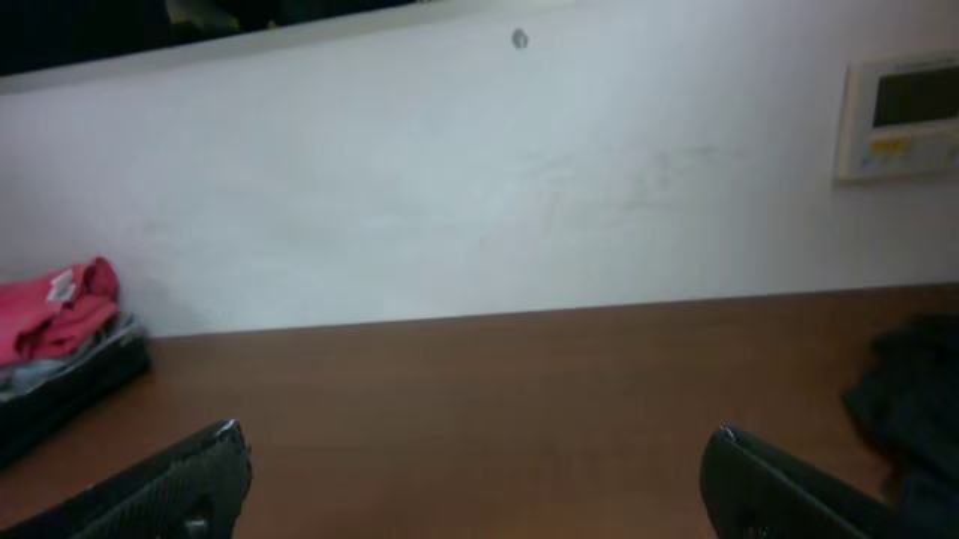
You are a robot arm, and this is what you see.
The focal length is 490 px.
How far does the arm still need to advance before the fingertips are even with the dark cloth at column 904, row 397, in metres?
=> 0.221 m
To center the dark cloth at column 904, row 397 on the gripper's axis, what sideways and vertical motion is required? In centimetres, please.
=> right 32.3 cm, down 16.9 cm
